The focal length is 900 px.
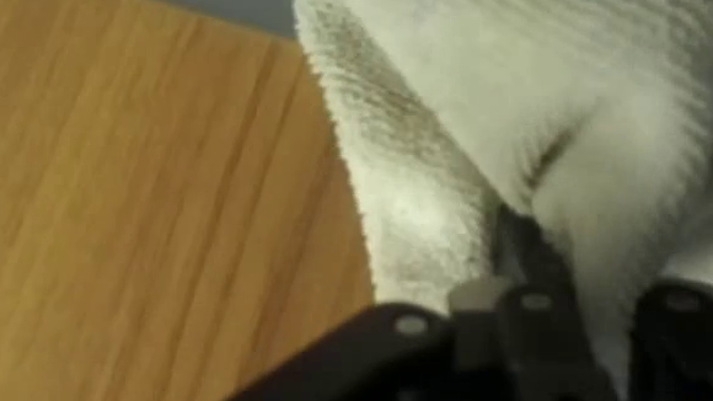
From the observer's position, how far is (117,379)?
187mm

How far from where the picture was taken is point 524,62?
0.461 ft

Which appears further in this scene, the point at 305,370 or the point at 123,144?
the point at 123,144

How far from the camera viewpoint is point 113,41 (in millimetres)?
199

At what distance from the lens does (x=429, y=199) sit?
16.0 cm

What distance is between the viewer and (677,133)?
135mm

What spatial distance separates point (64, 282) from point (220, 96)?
0.05 meters

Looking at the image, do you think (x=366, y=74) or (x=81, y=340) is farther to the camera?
(x=81, y=340)

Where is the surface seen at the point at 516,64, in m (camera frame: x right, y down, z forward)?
(0.025, -0.022, 0.141)

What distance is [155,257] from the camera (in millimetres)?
192

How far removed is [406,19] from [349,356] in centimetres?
5.8

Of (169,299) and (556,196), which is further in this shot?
(169,299)

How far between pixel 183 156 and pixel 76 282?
3.4 cm

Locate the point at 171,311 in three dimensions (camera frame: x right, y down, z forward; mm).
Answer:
(-38, 23, 190)

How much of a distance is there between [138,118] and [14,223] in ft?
0.11

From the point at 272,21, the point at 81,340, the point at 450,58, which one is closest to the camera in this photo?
the point at 450,58

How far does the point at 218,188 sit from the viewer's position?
19.7 centimetres

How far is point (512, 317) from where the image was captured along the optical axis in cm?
12.4

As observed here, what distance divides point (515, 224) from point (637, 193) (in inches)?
0.96

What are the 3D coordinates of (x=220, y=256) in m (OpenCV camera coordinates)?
(-0.029, 0.012, 0.194)

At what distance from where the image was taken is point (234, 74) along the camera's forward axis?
20.1cm

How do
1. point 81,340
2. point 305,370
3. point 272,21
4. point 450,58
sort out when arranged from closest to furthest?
point 305,370 → point 450,58 → point 81,340 → point 272,21

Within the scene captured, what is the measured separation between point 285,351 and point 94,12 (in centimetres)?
8.5
